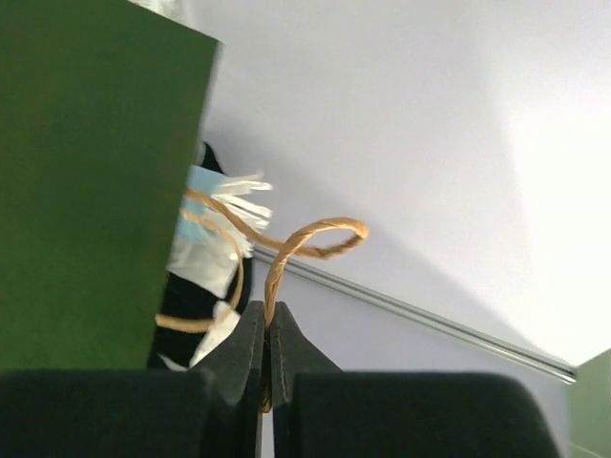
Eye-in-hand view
Which of point 464,234 or point 569,116 is the shorter distance from the camera?
Answer: point 569,116
Which is the more faraway one, point 582,46 or point 542,284?
Answer: point 542,284
Verify: point 476,54 has smaller depth from the camera than point 364,141.
Answer: yes
